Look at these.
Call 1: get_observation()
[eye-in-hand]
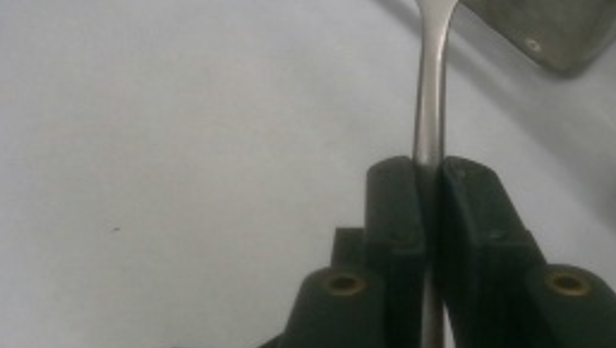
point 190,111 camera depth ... 23 cm
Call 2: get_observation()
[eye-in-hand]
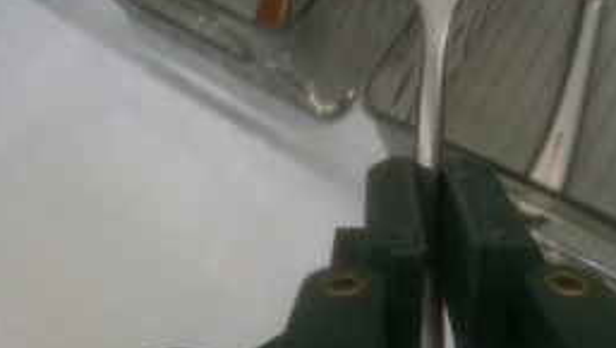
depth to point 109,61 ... 30 cm
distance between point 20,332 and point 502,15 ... 27 cm
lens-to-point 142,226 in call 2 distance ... 26 cm
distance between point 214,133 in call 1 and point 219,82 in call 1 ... 2 cm
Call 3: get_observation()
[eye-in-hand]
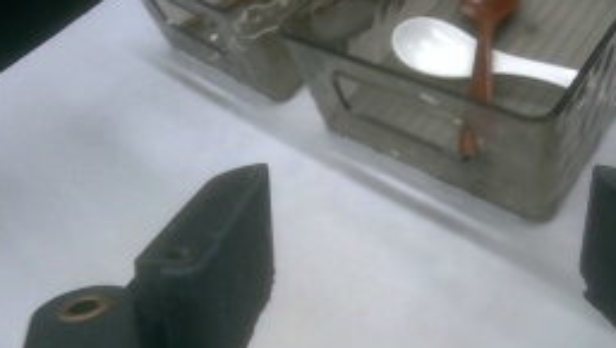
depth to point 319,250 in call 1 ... 20 cm
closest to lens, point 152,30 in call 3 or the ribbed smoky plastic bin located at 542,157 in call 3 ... the ribbed smoky plastic bin located at 542,157 in call 3
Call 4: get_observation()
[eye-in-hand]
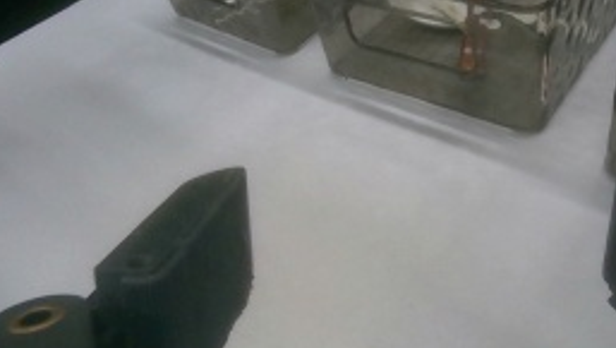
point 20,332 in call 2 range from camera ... 26 cm
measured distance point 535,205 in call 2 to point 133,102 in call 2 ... 22 cm
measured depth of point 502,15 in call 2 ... 24 cm
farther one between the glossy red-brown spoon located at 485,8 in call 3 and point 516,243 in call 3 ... the glossy red-brown spoon located at 485,8 in call 3
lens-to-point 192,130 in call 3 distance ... 37 cm
